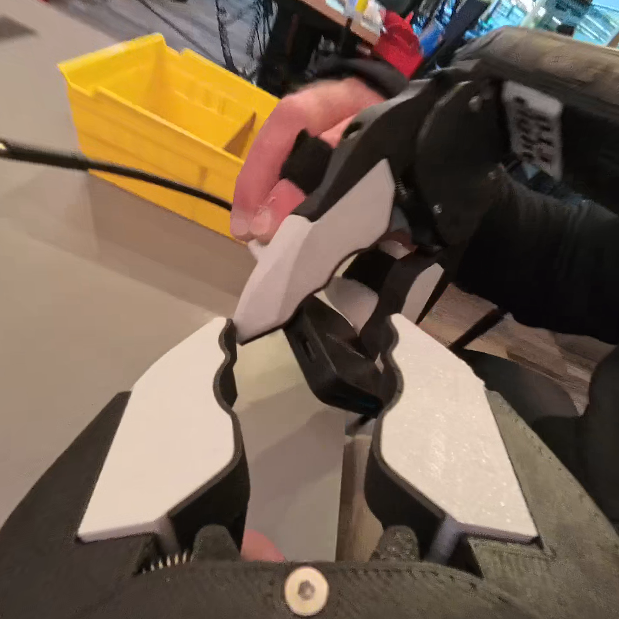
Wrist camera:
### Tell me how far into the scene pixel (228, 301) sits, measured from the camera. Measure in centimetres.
38.1 cm.

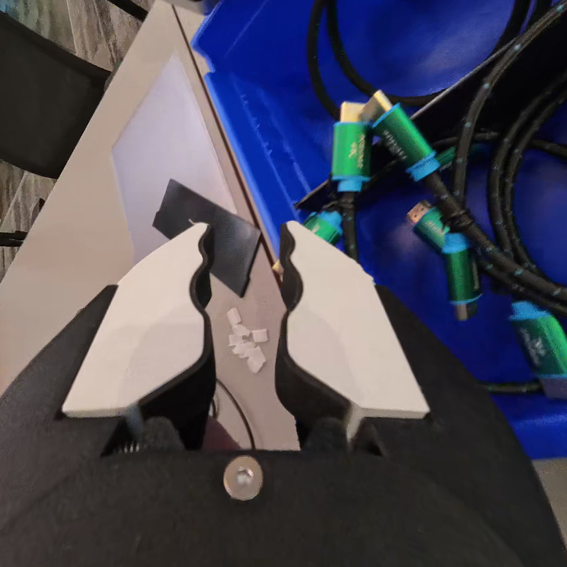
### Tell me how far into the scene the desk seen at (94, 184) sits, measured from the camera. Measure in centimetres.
56.0 cm.

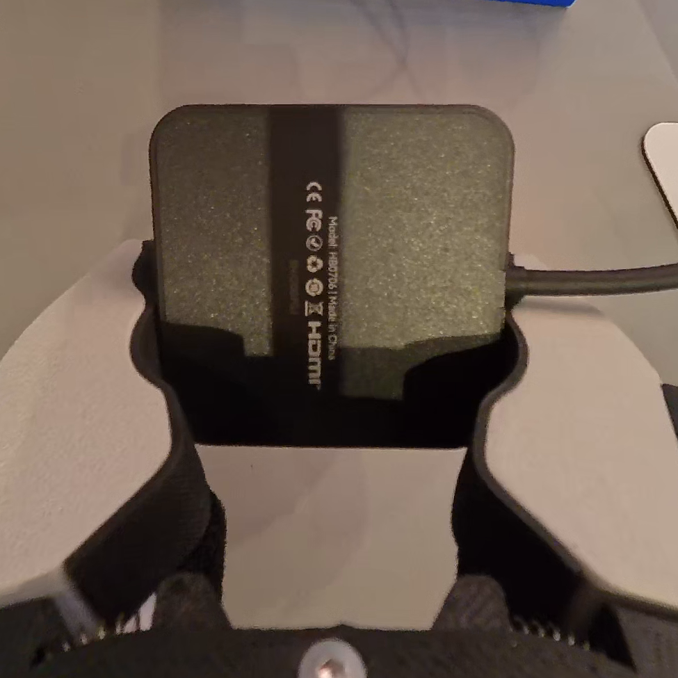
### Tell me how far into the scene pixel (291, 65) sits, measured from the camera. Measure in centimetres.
33.2 cm.

